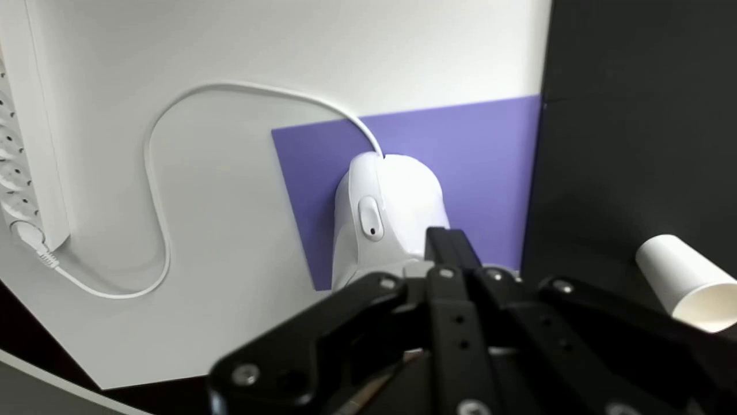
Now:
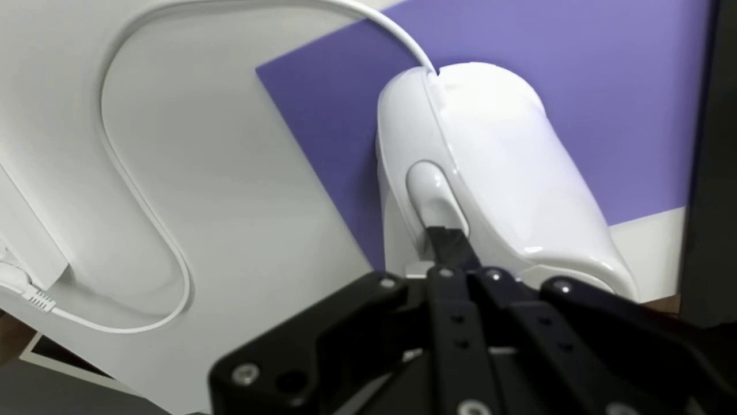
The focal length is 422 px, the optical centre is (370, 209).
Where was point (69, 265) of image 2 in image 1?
[69, 235]
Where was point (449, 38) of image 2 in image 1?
[394, 141]
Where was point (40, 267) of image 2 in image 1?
[53, 232]
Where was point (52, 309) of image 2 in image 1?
[55, 267]
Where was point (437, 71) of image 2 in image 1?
[384, 156]
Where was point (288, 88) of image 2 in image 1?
[288, 146]
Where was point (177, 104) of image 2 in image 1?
[209, 139]
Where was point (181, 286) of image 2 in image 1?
[159, 269]
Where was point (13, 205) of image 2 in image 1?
[51, 181]
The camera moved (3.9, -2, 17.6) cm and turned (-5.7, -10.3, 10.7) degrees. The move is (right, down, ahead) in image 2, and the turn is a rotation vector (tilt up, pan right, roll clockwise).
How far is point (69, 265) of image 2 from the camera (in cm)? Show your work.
In image 1: (69, 235)
Lens distortion: small
With the camera's turn undone = (69, 235) rotated by (5.7, 10.3, -10.7) degrees = (178, 236)
Disparity in x = 178 - 69 = 109 px
Pixels from centre = 178 - 370 = -192 px
Depth = (focal length * move right - pixels from centre * move ahead) / disparity = (422 * 3.9 - (-192) * 17.6) / 109 = (1645.8 - (-3379.2)) / 109 = 5025 / 109 = 46.1 cm
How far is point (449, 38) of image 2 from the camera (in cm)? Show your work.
In image 1: (394, 141)
Lens distortion: small
With the camera's turn undone = (394, 141) rotated by (5.7, 10.3, -10.7) degrees = (455, 84)
Disparity in y = 84 - 38 = 46 px
Pixels from centre = 84 - 209 = -125 px
Depth = (focal length * move down - pixels from centre * move ahead) / disparity = (422 * (-2) - (-125) * 17.6) / 46 = (-844 - (-2200)) / 46 = 1356 / 46 = 29.5 cm
